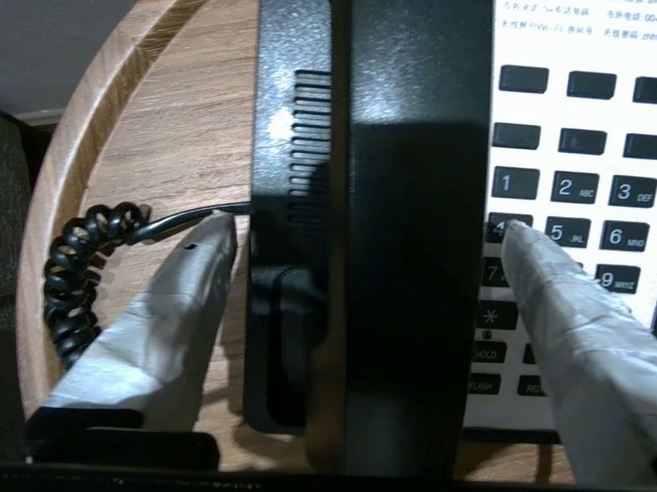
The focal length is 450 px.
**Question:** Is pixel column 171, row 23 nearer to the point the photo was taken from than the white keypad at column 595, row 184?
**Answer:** no

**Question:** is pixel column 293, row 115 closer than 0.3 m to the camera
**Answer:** yes

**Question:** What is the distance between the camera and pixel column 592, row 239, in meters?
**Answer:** approximately 0.139 m

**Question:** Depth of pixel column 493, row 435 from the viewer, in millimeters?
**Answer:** approximately 159 mm

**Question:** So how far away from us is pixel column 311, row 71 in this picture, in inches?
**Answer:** approximately 6.1 in

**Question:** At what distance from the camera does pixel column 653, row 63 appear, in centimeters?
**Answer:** approximately 13.1 cm

